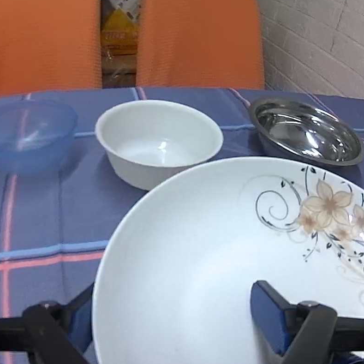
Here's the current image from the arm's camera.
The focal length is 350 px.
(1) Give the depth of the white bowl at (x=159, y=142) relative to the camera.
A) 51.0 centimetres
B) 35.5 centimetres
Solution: B
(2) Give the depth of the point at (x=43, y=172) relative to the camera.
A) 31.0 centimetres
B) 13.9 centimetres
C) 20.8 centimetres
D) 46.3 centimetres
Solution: A
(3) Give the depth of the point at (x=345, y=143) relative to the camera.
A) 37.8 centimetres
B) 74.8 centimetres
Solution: A
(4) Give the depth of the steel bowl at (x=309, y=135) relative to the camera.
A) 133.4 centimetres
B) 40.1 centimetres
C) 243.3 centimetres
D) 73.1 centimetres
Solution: B
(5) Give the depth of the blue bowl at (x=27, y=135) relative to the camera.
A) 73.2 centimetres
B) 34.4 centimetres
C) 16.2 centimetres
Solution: B
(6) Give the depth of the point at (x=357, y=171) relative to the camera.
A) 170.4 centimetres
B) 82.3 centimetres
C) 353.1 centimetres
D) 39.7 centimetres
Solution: D
